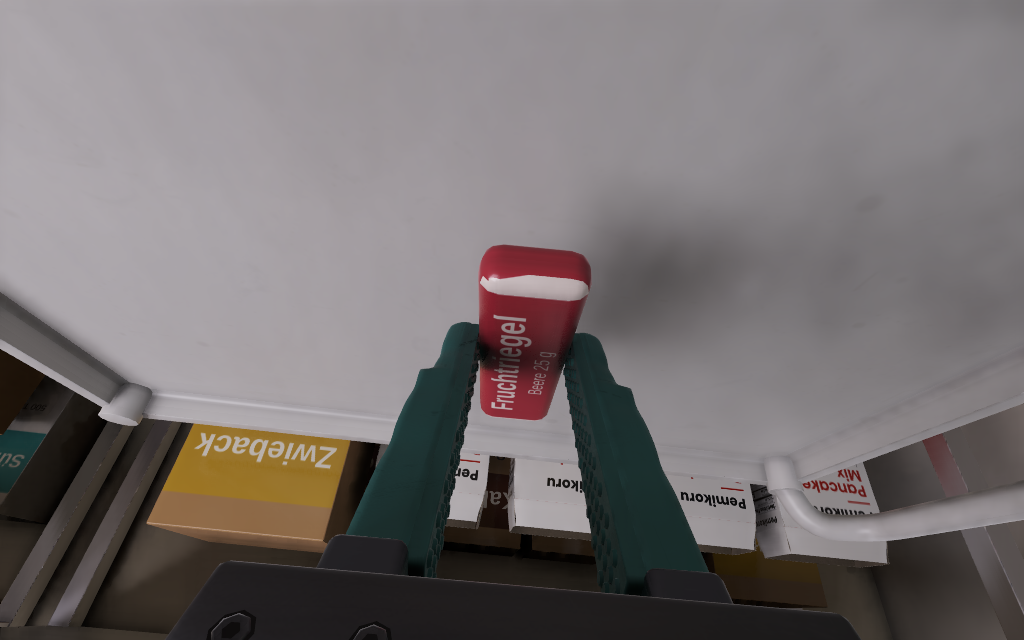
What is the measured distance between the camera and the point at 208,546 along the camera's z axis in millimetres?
774

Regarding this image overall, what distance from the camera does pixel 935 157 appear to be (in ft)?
0.52

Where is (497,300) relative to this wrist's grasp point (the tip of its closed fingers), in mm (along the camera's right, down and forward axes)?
(-8, -16, -41)

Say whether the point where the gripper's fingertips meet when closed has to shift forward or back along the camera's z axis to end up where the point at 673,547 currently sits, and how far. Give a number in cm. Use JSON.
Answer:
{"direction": "back", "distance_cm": 9.0}

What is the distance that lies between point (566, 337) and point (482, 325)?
0.03 metres

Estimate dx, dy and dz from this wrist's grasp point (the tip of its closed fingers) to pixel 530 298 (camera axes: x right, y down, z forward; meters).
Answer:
(0.001, -0.016, -0.043)

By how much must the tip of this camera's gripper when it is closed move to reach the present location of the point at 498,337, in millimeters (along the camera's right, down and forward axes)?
(-8, -5, -24)

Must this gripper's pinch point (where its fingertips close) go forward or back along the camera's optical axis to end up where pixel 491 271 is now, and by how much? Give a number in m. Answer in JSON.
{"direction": "back", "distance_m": 0.046}

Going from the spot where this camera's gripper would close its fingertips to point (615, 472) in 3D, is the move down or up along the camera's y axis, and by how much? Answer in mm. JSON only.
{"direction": "down", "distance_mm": 22}

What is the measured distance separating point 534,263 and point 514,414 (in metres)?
0.10

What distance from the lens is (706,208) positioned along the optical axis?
18.7cm

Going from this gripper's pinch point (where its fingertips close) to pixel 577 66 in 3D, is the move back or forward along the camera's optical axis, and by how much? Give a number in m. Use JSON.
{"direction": "back", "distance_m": 0.025}

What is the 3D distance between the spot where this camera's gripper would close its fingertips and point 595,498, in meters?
0.08

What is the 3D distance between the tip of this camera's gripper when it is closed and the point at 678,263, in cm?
9.7

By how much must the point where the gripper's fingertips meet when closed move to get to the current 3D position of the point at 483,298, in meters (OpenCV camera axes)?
(-0.012, -0.017, -0.038)

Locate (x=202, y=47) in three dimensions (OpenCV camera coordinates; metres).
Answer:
(-0.101, -0.089, 0.147)

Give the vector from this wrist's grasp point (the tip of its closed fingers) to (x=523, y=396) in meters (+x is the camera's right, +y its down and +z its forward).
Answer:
(0.001, 0.020, 0.016)

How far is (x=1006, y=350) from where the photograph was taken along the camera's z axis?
25.6 centimetres

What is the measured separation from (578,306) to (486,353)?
42mm

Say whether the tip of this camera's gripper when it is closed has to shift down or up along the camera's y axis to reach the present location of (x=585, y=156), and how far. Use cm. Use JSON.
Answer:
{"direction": "up", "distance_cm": 7.2}
